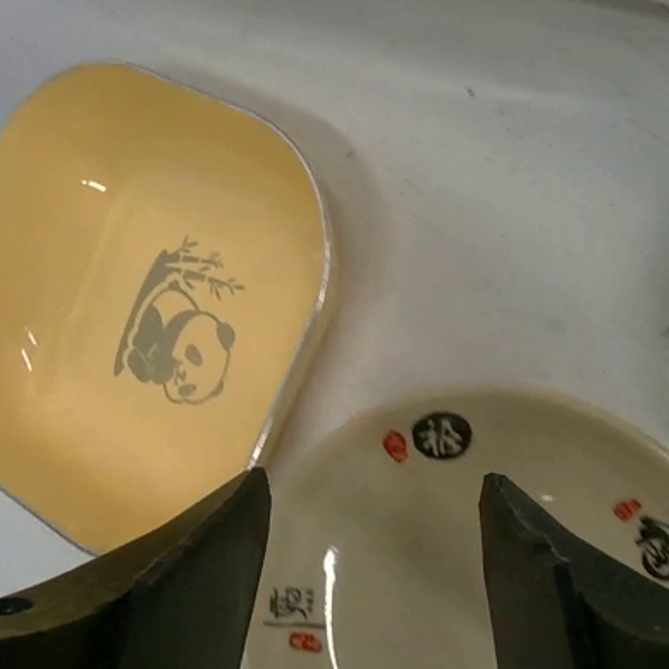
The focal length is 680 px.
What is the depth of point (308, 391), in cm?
22.4
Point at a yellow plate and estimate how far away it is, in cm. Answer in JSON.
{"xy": [131, 310], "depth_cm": 24.8}
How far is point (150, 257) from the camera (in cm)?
24.5
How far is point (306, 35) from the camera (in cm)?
22.7
